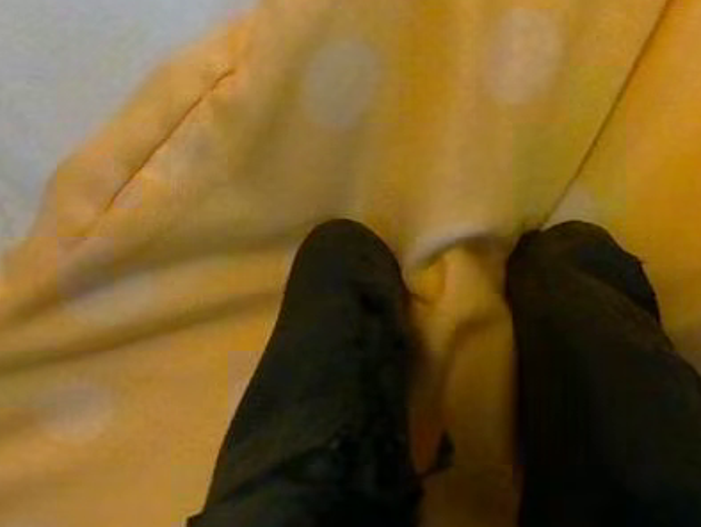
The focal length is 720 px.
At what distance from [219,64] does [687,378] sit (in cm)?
6.7

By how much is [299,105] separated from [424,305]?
0.029 metres

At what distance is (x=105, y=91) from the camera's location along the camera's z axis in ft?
0.337

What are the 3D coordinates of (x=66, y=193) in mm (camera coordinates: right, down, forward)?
(-41, -10, 106)

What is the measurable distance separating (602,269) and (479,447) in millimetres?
26

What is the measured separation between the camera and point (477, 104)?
0.283ft

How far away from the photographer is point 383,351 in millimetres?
77

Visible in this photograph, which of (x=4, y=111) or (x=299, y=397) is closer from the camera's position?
(x=299, y=397)

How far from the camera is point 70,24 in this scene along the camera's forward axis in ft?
0.335

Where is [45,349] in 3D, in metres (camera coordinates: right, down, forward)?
(-0.045, 0.013, 0.112)

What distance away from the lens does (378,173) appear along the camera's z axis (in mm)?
93

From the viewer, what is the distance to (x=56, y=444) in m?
0.115

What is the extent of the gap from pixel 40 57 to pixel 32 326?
0.039 metres

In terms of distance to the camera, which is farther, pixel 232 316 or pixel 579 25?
pixel 232 316

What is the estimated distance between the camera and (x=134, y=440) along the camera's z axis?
0.112 meters

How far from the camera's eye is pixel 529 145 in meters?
0.088

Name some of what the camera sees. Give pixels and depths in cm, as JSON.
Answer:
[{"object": "yellow blanket", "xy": [577, 15], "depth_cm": 8.1}]

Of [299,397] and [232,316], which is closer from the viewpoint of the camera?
[299,397]
